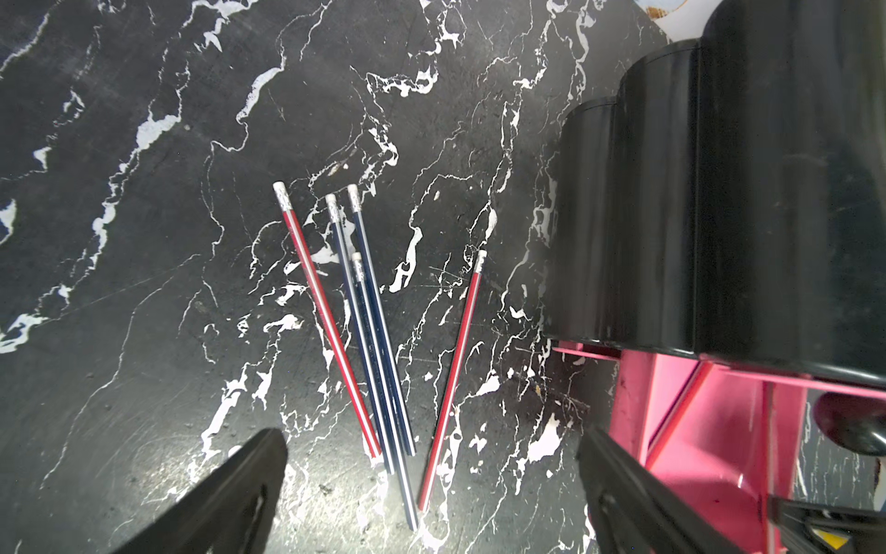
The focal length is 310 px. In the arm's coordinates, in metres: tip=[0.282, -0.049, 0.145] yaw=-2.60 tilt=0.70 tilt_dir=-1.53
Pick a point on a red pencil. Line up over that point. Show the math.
Red pencil: pixel (293, 225)
Going straight down, the gripper lands at: (364, 374)
Error right in the image ≈ -0.050 m
Error up in the image ≈ 0.094 m
Image right, in the arm's axes = (cos(yaw), sin(yaw)) = (cos(-2.60), sin(-2.60)) = (-0.857, -0.516)
Image up, in the arm's axes = (-sin(yaw), cos(yaw)) = (0.516, -0.857)
Move = error right × image right + error up × image up = -0.050 × (-0.857, -0.516) + 0.094 × (0.516, -0.857) = (0.091, -0.055) m
New position = tip + move = (0.282, -0.049) + (0.091, -0.055) = (0.373, -0.104) m
Length of the move = √(0.091² + (-0.055)²) = 0.106 m
Lined up before the move (within 0.02 m)? 0.106 ≥ 0.02, so no
